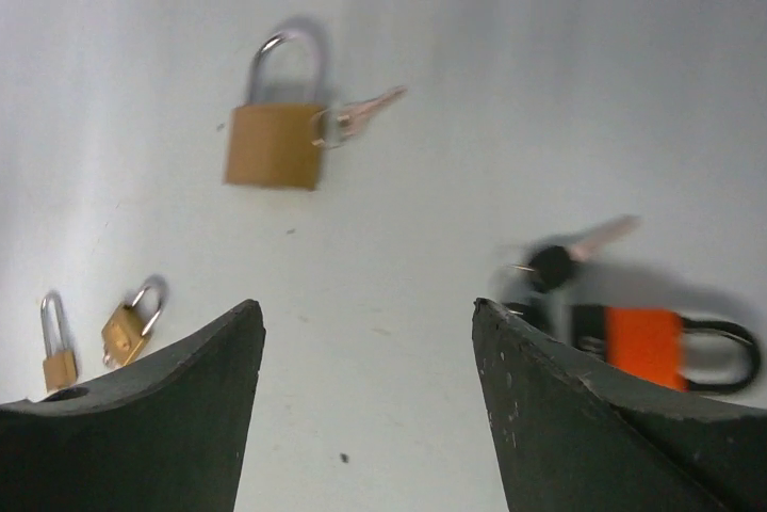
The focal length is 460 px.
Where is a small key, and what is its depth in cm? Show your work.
Position in the image: (552, 267)
Opposite edges: (530, 282), (630, 215)
Apparent size = √((630 - 530)² + (282 - 215)²) = 120 px
Real size ≈ 5.4 cm
Distance = focal length × real size / apparent size = 460 × 5.4 / 120 = 20.7 cm
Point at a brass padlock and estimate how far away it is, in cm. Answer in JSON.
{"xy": [273, 152], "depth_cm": 27.7}
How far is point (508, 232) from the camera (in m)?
0.232
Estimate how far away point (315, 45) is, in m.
0.286
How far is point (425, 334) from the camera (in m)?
0.248
